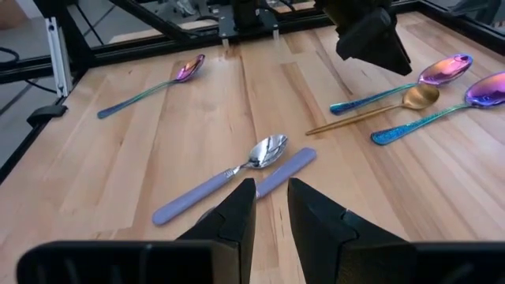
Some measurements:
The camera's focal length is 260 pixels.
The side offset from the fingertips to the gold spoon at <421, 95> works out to twenty-one centimetres right.
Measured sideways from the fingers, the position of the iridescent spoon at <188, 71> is twelve centimetres left.
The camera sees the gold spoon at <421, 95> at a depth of thirty-two centimetres.
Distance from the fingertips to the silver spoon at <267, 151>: eighteen centimetres.
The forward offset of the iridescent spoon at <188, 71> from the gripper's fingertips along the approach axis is thirty-seven centimetres.
